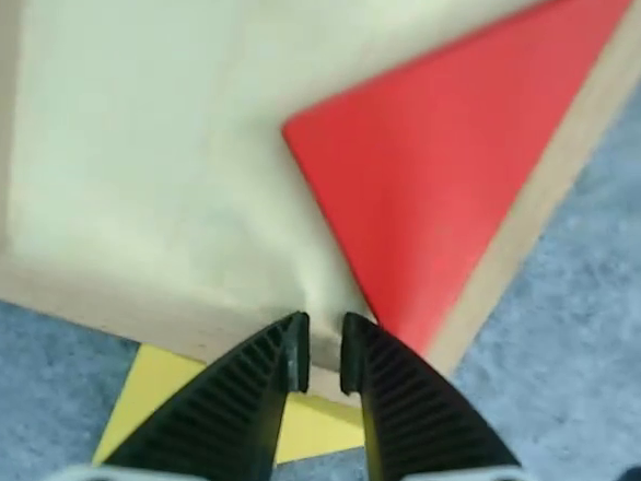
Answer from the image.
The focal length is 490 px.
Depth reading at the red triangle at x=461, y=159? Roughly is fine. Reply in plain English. That's 97 millimetres.
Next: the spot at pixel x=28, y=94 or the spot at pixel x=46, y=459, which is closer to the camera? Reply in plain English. The nearer one is the spot at pixel x=28, y=94.
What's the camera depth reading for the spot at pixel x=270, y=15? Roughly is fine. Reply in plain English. Its depth is about 93 millimetres.
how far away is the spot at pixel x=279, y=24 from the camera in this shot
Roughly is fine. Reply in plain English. The depth is 93 millimetres.
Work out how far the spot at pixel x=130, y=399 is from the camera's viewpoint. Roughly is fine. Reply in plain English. Depth: 132 millimetres.
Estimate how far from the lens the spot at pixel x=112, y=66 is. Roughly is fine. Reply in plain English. Maybe 99 millimetres.
